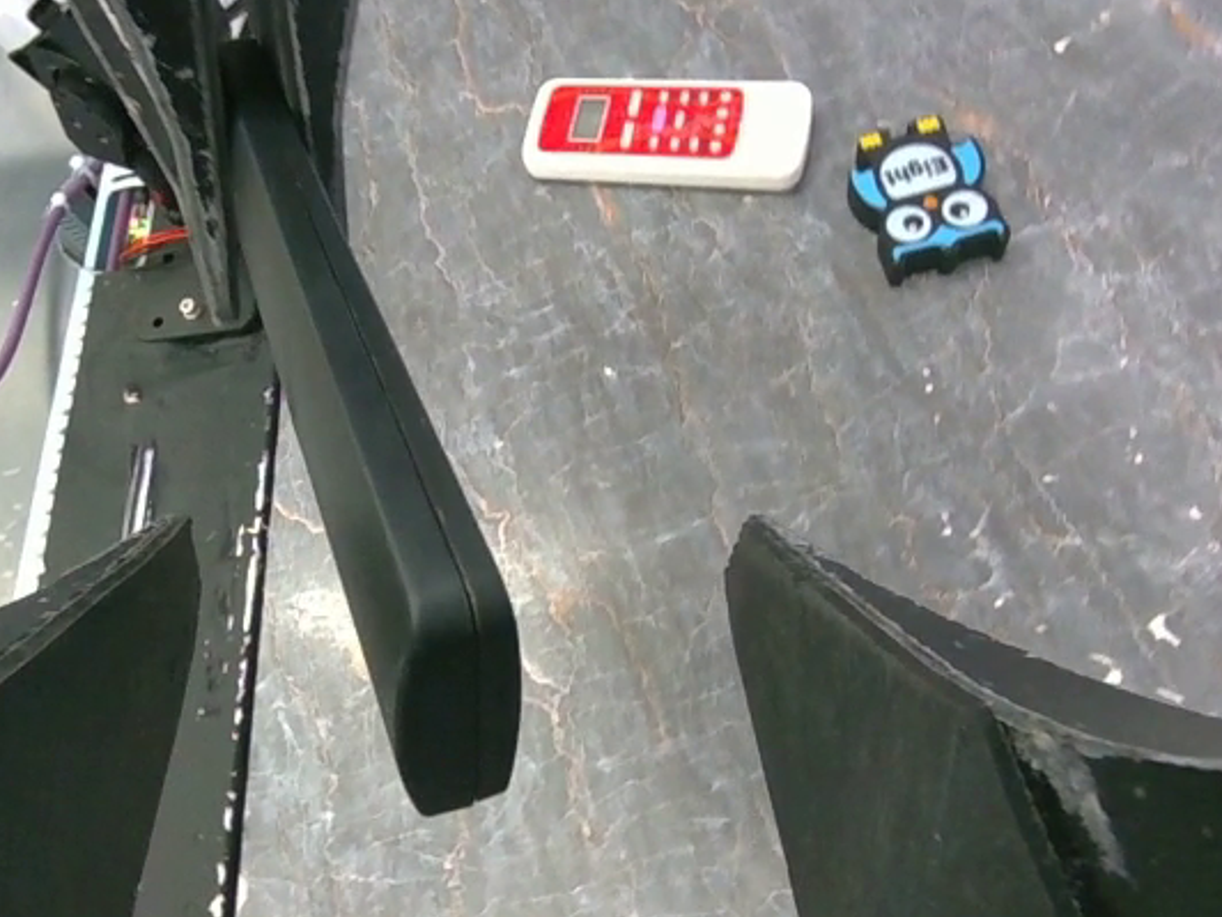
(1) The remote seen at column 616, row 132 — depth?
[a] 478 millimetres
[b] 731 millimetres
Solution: a
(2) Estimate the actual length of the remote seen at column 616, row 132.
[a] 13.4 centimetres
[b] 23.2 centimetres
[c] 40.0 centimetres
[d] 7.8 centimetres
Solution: a
